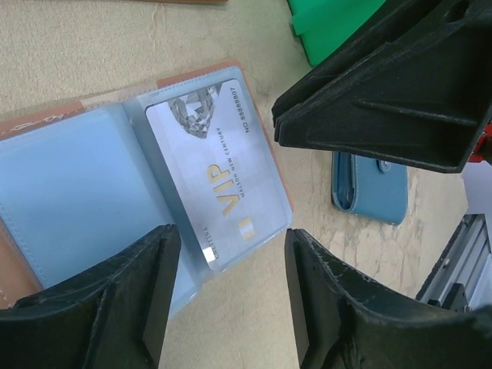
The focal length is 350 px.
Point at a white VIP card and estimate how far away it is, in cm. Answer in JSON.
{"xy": [207, 130], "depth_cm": 17.3}
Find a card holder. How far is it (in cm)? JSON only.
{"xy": [369, 179], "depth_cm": 29.0}
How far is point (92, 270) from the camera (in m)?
0.093
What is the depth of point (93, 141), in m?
0.141
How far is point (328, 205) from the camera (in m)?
0.279
